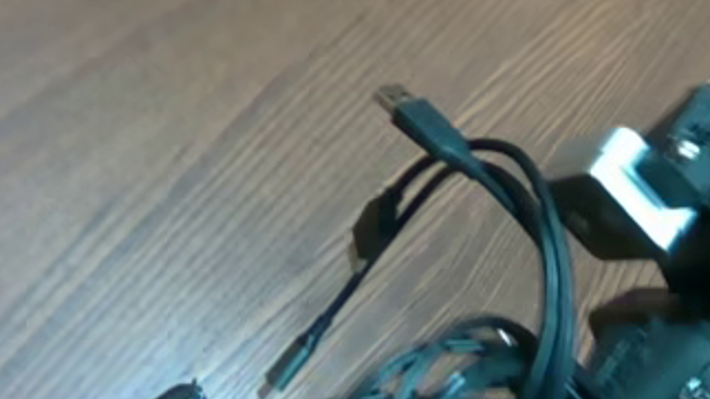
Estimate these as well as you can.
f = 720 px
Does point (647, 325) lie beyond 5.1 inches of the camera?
yes
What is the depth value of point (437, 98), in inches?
23.0 inches
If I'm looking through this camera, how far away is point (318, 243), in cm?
50.0 centimetres
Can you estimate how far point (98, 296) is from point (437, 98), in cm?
29.2 centimetres
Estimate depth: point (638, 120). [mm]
619 millimetres
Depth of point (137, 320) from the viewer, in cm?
45.3 centimetres
